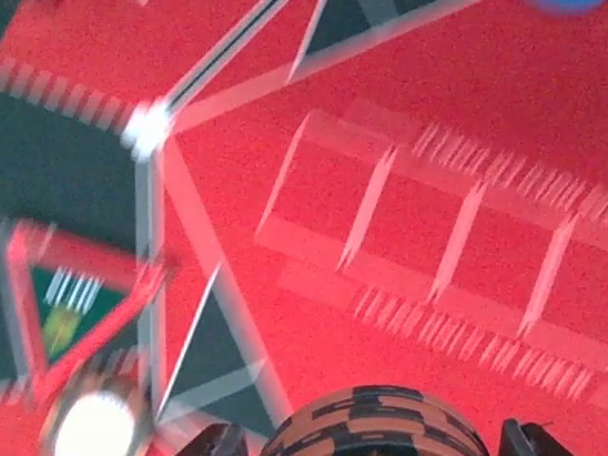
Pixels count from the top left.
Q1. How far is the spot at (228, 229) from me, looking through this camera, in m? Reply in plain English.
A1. Looking through the camera, the spot at (228, 229) is about 0.238 metres away.

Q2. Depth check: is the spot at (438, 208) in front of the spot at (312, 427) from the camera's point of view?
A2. No.

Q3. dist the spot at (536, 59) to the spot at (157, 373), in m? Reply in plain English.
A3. The direct distance between the spot at (536, 59) and the spot at (157, 373) works out to 0.193 metres.

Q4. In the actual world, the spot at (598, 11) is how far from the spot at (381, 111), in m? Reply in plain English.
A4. The vector from the spot at (598, 11) to the spot at (381, 111) has a length of 0.095 metres.

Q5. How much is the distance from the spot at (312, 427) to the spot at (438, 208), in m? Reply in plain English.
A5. The direct distance between the spot at (312, 427) and the spot at (438, 208) works out to 0.158 metres.

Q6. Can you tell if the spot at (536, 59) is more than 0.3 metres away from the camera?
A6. No.

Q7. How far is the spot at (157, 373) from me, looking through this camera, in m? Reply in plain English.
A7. The range from the camera to the spot at (157, 373) is 0.236 metres.

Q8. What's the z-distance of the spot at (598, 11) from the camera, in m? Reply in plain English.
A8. From where the picture was taken, the spot at (598, 11) is about 0.229 metres away.

